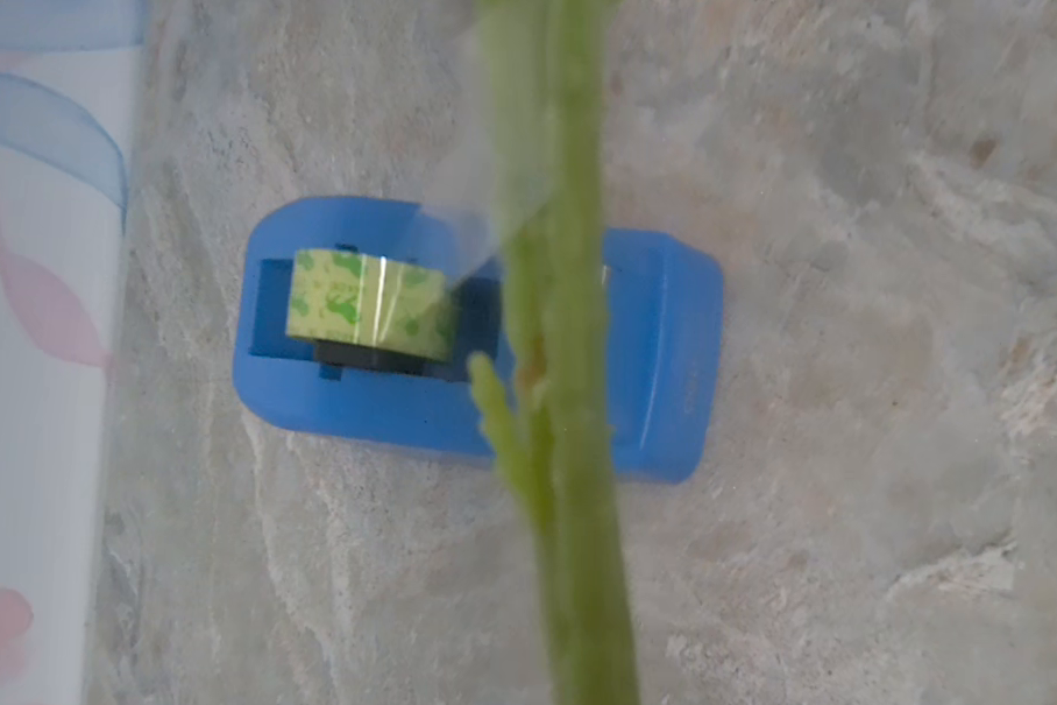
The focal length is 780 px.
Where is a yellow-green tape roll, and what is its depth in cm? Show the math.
Position in the image: (378, 303)
Opposite edges: (290, 290), (454, 316)
Apparent size = √((454 - 290)² + (316 - 290)²) = 166 px
True size ≈ 3.5 cm
Depth = focal length × true size / apparent size = 780 × 3.5 / 166 = 16.4 cm
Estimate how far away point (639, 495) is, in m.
0.193
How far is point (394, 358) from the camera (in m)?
0.177
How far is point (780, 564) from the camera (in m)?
0.174
